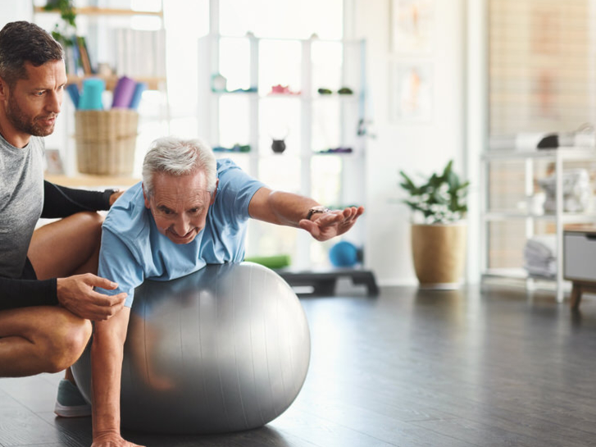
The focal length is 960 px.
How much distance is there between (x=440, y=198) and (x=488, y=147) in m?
0.73

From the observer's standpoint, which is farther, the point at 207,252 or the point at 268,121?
the point at 268,121

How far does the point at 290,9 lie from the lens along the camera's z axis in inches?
276

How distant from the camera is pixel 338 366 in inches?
141

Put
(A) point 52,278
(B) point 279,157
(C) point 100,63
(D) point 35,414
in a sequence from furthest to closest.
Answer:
1. (B) point 279,157
2. (C) point 100,63
3. (D) point 35,414
4. (A) point 52,278

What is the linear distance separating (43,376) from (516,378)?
167 cm

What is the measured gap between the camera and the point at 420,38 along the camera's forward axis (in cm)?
699

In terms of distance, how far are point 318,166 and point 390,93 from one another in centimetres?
74

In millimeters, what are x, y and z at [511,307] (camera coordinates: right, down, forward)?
(1238, 484, 5488)

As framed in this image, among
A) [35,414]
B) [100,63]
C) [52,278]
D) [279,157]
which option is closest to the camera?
[52,278]

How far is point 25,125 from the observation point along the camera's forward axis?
2.23m

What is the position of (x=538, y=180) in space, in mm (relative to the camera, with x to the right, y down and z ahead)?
(1603, -290, 6334)

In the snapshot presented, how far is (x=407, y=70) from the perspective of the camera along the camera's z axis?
22.9ft

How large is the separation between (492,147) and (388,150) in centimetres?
75

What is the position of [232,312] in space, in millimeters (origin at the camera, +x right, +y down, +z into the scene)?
(-163, 220, 2388)

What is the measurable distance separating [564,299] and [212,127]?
8.23ft

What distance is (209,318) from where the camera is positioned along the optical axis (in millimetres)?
2367

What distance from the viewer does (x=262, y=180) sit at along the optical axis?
6.78 metres

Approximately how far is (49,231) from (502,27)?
522cm

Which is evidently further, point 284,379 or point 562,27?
point 562,27

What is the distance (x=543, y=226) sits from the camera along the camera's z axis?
23.6 feet

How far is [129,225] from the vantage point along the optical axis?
2.32 m

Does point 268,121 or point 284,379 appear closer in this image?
point 284,379
